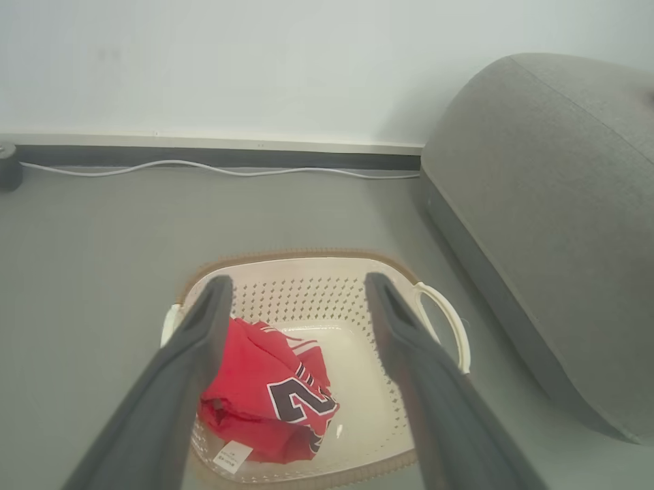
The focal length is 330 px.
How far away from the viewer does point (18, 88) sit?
500mm

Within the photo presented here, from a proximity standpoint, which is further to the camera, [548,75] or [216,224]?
[216,224]

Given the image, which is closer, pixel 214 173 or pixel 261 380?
pixel 261 380

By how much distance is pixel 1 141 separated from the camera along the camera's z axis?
0.533 meters

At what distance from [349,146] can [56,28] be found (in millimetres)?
562

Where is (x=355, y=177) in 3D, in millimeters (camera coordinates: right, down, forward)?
(68, -162, 813)

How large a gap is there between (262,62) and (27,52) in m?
0.364

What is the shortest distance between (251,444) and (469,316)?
0.441 metres

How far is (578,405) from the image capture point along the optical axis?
1.401 feet

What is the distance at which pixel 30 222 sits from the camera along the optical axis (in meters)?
0.518

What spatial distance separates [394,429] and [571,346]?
0.247 metres

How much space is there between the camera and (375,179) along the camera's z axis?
82.7cm

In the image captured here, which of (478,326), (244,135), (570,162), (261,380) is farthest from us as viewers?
(244,135)

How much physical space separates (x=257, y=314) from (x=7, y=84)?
55.2 centimetres

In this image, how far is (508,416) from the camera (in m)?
0.494

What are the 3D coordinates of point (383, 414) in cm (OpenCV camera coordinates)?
(7.7, 23.1, 44.5)

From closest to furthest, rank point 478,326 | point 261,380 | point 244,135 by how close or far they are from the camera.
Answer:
point 261,380 → point 478,326 → point 244,135

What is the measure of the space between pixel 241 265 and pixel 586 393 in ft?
1.479

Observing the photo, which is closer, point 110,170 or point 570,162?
point 570,162

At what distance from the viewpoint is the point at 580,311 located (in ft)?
1.350

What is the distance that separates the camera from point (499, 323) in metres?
0.608

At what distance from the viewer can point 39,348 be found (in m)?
0.398

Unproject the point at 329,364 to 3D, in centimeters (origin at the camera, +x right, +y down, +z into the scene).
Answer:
(0.4, 17.3, 47.6)
